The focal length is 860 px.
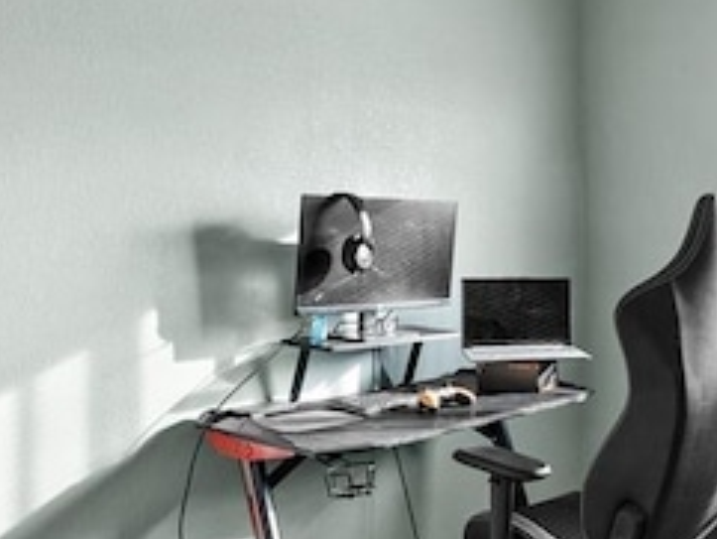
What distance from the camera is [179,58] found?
2651mm

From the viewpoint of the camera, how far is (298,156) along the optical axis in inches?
114

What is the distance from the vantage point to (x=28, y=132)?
2.42 metres

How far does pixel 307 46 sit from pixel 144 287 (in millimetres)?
928

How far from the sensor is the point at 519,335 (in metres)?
3.01

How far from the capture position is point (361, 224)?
2669 millimetres

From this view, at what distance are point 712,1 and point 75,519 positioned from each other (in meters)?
2.80

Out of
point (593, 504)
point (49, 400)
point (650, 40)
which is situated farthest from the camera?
point (650, 40)

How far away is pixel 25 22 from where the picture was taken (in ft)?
7.91

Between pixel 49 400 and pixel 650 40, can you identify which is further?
pixel 650 40

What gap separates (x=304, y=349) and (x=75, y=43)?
106 cm

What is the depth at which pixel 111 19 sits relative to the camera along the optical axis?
8.32 ft

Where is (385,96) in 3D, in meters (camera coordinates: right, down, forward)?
(0.11, -0.61, 3.08)

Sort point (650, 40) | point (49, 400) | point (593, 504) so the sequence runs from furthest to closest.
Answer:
point (650, 40) → point (49, 400) → point (593, 504)

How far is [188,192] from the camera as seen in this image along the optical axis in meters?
2.67

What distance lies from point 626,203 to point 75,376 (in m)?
2.20

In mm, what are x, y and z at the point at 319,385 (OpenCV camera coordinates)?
(-98, 376, 2946)

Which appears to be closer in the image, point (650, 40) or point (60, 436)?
point (60, 436)

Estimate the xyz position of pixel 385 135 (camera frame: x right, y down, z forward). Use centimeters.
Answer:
(11, -48, 308)

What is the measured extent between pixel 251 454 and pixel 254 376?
1.80 feet

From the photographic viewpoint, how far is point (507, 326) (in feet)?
9.86

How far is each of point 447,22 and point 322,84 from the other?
0.64m

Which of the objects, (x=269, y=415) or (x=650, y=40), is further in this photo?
(x=650, y=40)
